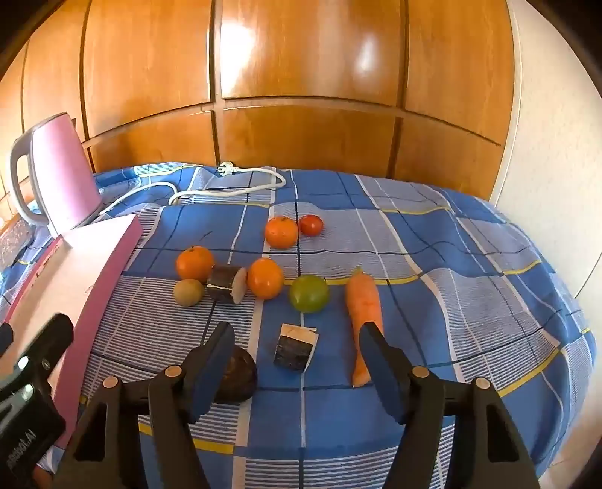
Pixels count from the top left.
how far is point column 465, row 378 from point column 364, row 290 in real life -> Approximately 122 mm.
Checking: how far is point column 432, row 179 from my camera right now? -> Approximately 487 mm.
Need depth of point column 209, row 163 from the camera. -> Approximately 455 mm.
